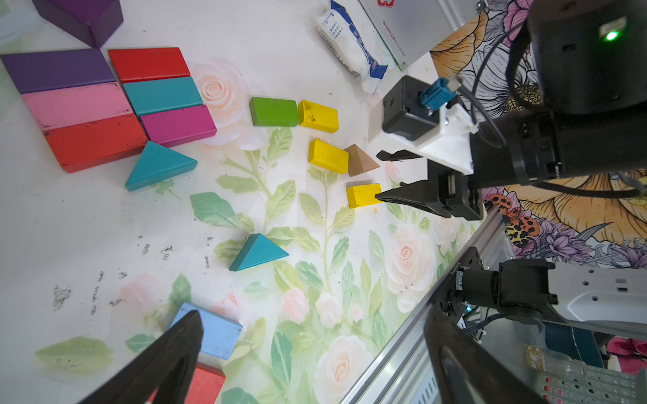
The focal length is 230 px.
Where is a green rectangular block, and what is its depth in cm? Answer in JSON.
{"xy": [273, 112], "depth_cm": 28.4}
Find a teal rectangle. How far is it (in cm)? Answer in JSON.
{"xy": [153, 96], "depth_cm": 21.6}
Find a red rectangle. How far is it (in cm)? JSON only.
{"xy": [153, 63], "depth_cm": 22.1}
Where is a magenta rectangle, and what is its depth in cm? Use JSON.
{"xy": [176, 127], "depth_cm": 22.2}
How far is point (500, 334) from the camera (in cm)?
52.0
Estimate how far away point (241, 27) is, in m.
0.297
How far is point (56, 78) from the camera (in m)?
0.181
